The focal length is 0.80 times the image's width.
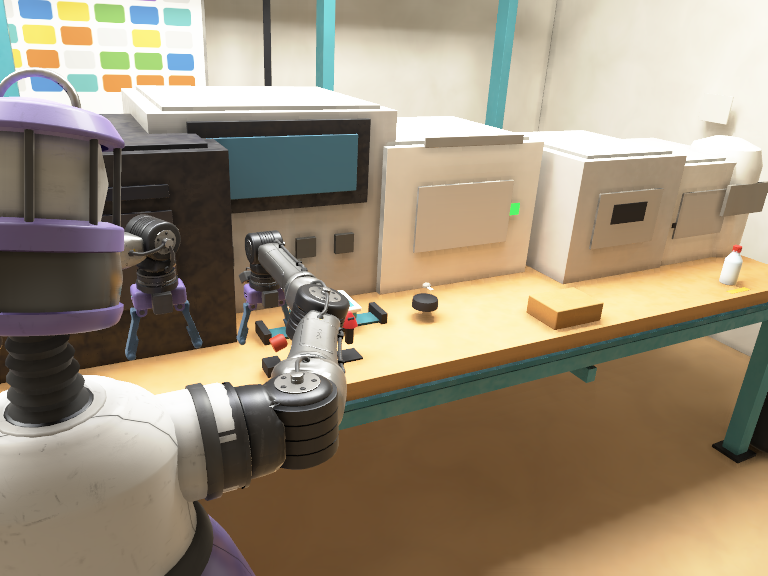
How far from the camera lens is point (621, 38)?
3.850m

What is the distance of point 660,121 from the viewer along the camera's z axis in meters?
3.683

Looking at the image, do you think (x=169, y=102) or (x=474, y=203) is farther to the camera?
(x=474, y=203)

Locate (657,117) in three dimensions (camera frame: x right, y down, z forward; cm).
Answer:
(163.3, -101.8, 369.8)

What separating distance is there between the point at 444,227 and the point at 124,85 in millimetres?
1989

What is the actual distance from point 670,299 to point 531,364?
650 mm

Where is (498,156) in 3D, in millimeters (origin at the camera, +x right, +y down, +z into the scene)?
(363, -417, 1962)

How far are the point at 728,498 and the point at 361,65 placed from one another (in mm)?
2989

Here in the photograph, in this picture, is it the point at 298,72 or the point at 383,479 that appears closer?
the point at 383,479

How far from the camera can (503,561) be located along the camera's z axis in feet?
6.520

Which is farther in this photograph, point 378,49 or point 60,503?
point 378,49

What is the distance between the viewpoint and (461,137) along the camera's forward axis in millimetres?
1843

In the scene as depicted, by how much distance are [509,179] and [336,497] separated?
1261mm

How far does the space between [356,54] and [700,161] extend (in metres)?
2.225

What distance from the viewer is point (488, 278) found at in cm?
213.0

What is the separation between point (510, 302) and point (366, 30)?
96.83 inches

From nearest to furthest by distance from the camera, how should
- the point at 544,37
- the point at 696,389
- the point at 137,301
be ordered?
the point at 137,301
the point at 696,389
the point at 544,37

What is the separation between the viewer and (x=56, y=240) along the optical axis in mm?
513

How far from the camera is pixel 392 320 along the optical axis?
1787mm

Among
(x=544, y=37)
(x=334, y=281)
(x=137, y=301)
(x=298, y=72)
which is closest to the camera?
(x=137, y=301)

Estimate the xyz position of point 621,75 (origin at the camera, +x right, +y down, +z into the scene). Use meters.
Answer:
(1.491, -1.334, 3.888)

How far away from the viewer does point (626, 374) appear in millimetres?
3136

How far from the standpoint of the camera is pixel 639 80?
12.384ft
